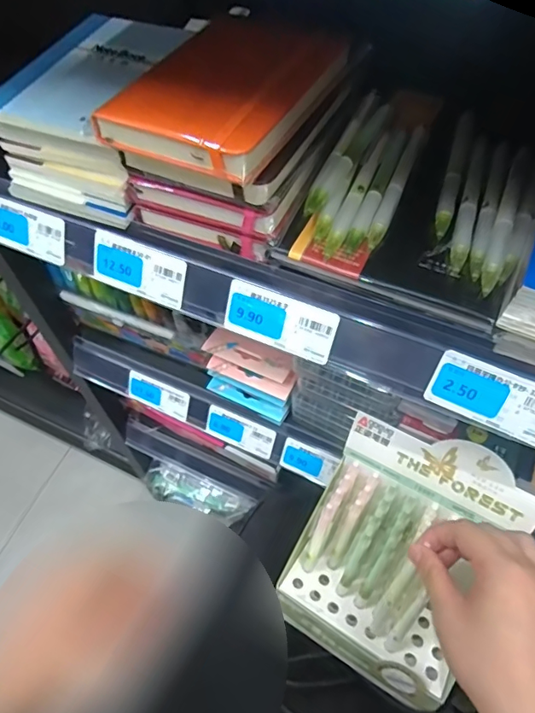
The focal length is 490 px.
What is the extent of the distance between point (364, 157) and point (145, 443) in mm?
588

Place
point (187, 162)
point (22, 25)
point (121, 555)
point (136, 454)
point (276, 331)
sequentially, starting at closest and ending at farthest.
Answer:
point (187, 162)
point (276, 331)
point (22, 25)
point (136, 454)
point (121, 555)

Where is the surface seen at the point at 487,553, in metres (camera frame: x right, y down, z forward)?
(0.135, 0.121, 0.302)

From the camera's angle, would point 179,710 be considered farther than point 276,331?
Yes

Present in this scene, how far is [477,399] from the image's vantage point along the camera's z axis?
308 millimetres

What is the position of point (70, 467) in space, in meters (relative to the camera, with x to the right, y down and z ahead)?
(-0.493, 0.277, 1.226)

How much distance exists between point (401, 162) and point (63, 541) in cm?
124.1

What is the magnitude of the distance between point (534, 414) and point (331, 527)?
0.244 meters

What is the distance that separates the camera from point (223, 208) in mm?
315

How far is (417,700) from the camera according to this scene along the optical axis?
410 mm

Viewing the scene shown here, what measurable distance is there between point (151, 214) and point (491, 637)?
34.5 cm

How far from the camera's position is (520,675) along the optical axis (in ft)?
0.866

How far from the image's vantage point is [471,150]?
35.0 centimetres

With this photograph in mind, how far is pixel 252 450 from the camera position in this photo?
1.775 ft

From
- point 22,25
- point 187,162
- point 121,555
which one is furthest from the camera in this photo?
point 121,555

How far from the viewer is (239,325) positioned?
35.6cm

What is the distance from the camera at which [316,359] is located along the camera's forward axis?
340 millimetres

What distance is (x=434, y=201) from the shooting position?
12.73 inches

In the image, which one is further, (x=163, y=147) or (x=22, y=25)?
(x=22, y=25)

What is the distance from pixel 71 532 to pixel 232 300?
1.116 m

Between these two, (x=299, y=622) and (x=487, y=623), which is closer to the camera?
(x=487, y=623)

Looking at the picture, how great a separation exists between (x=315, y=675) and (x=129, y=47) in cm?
55.1

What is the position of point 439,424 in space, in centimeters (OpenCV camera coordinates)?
(14.2, 5.6, 40.5)
